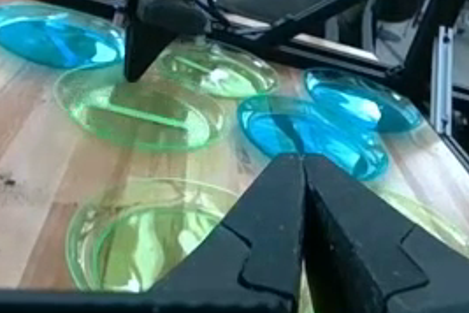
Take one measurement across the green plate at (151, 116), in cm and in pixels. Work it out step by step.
Physical size ≈ 15.6 cm
Edge pixels: (57, 85), (218, 136)
Size in the image = √((218 - 57)² + (136 - 85)²) = 169 px
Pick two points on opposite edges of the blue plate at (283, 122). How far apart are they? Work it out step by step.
Physical size ≈ 16.1 cm
Edge pixels: (237, 116), (385, 154)
Size in the image = √((385 - 237)² + (154 - 116)²) = 153 px
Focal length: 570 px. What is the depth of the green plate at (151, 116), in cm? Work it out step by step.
Depth = focal length · physical size / size in the image = 570 · 15.6 / 169 = 52.6 cm
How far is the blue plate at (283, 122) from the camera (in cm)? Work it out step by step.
Depth = focal length · physical size / size in the image = 570 · 16.1 / 153 = 60.0 cm
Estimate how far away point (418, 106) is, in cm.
81.6
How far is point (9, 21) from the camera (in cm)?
61.6
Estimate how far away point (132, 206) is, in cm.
39.8
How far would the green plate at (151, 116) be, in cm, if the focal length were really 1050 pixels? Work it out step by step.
Depth = focal length · physical size / size in the image = 1050 · 15.6 / 169 = 96.9 cm
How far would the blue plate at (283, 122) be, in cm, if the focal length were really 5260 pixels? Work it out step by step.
Depth = focal length · physical size / size in the image = 5260 · 16.1 / 153 = 553.5 cm
